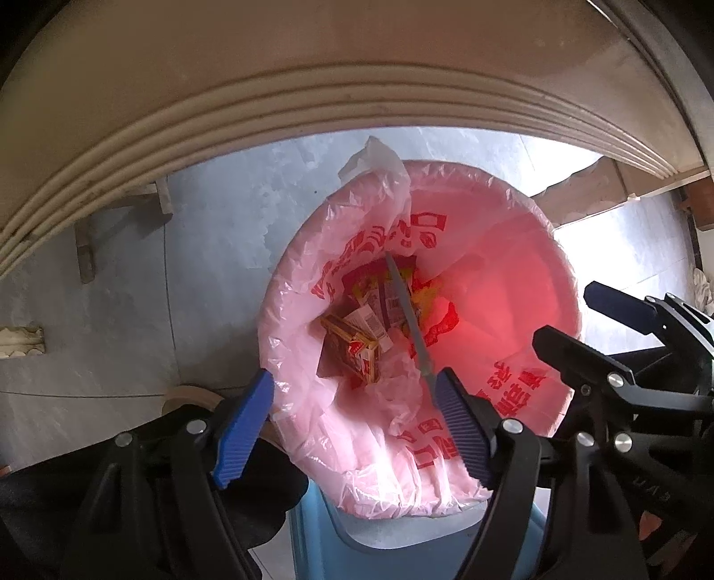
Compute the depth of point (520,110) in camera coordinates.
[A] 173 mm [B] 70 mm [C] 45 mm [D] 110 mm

B

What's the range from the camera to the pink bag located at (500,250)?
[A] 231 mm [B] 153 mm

A

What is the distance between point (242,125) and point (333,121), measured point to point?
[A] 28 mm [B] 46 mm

A

